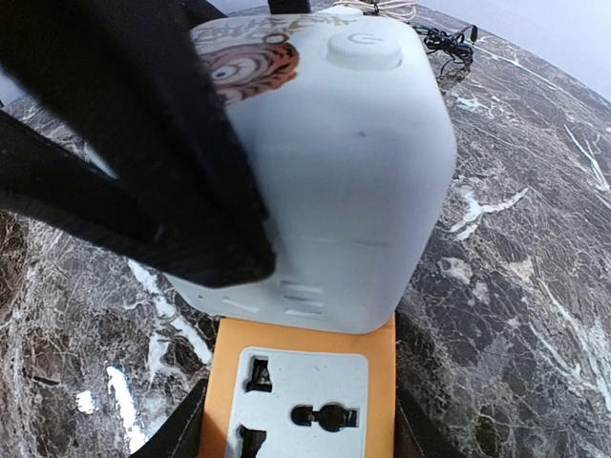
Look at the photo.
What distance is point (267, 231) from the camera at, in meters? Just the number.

0.045

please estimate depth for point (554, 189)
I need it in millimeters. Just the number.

159

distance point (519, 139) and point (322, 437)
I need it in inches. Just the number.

8.9

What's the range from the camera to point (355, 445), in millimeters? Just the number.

67

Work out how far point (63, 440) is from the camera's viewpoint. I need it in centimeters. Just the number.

8.9

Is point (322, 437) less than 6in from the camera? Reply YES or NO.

YES

